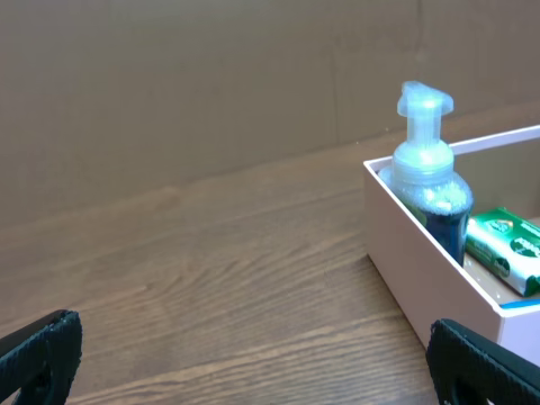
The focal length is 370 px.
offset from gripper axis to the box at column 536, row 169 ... 265 mm to the right, 48 mm down
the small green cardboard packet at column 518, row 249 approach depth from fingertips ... 181 mm
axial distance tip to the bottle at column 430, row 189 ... 167 mm
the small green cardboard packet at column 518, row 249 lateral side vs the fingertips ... Right
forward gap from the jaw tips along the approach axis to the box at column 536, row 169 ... 248 mm
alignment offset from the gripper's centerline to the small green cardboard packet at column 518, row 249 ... 219 mm to the right, 92 mm down
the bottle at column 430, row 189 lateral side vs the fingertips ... Right
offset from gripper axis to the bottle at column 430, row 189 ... 127 mm to the right, 33 mm down
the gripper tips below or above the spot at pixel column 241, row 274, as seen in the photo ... Below
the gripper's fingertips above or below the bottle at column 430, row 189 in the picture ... Below
